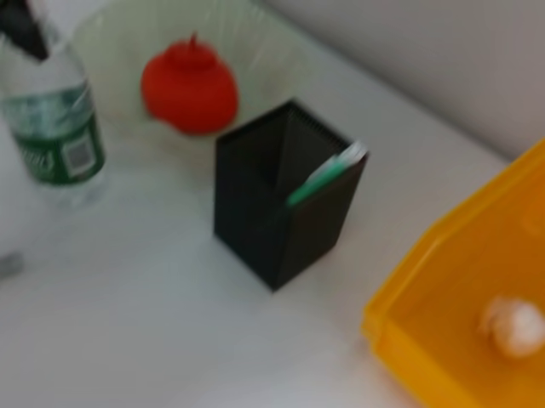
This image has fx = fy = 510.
Looking at this photo, what's the depth of the spot at pixel (178, 230)? (in centimetres) Number only. Answer: 41.2
Could you work out the distance between the spot at pixel (111, 159) and the pen holder at (280, 204)? (in centimetres) Number only. If it isn't there, say missing. Answer: 21.5
Quick one: depth of the yellow bin at (460, 290)? (in centimetres) Number only. If it isn't there, say missing. Answer: 40.5
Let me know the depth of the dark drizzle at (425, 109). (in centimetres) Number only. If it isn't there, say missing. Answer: missing
What depth does the camera see the spot at pixel (518, 201) at? (in centimetres) Number only. Answer: 38.4
